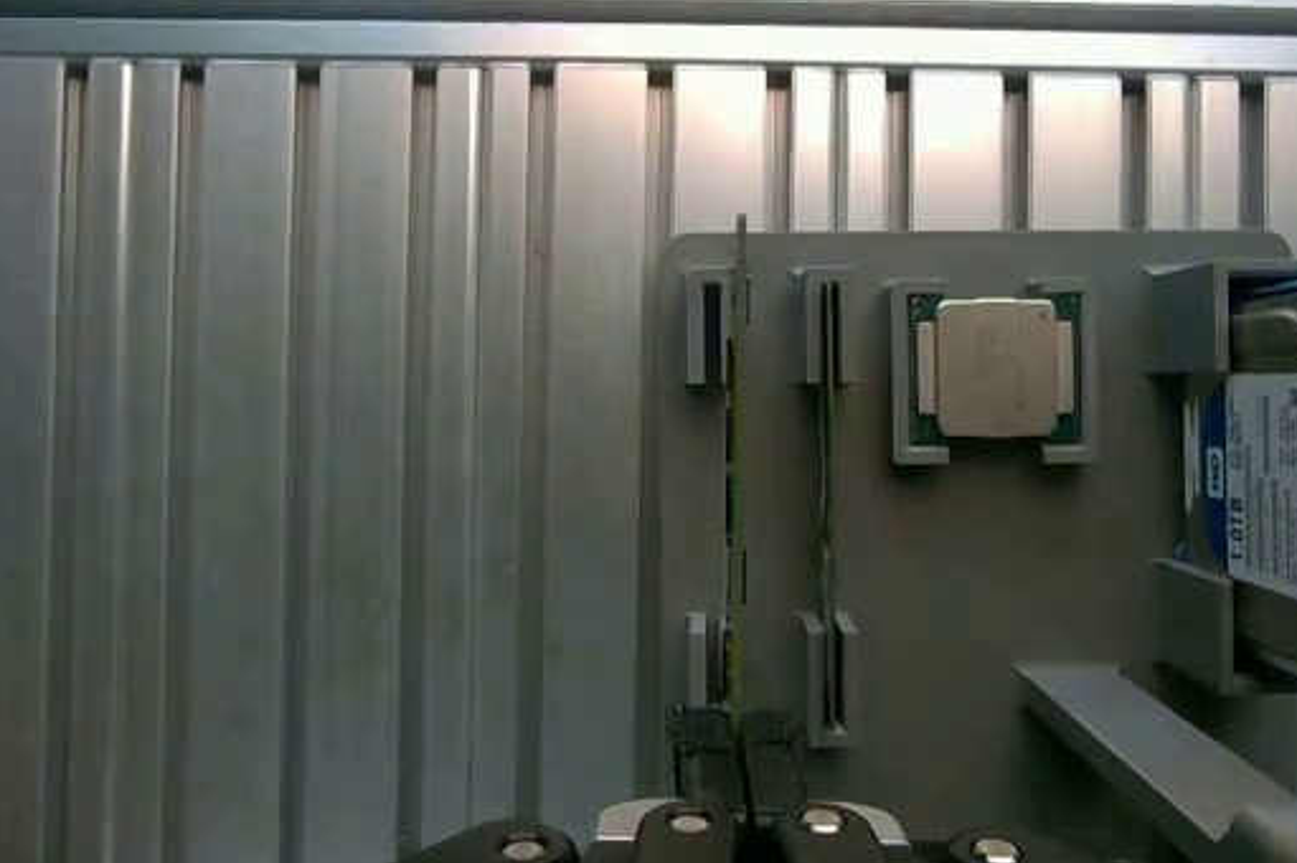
If air were blown at the square silver processor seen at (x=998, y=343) from the photo's middle outward, which way would the square silver processor be pushed, left or right?
right
A hand reaching in from which edge of the photo is less likely to knock the square silver processor, right or left?
left
